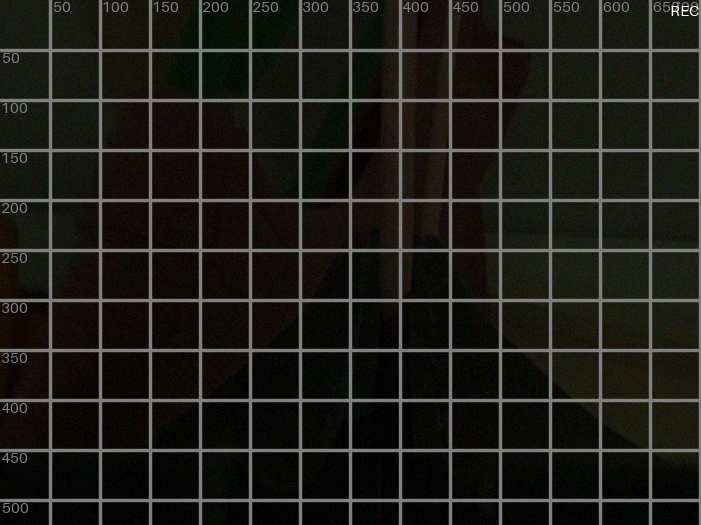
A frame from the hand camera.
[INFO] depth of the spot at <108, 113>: 0.541 m.
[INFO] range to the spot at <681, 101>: 0.505 m.
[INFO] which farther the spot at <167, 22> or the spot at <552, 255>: The spot at <552, 255>.
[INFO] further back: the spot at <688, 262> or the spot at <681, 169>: The spot at <688, 262>.
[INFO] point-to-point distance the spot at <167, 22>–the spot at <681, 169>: 0.386 m.
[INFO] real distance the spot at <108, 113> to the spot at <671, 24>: 0.319 m.
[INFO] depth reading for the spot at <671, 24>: 0.458 m.
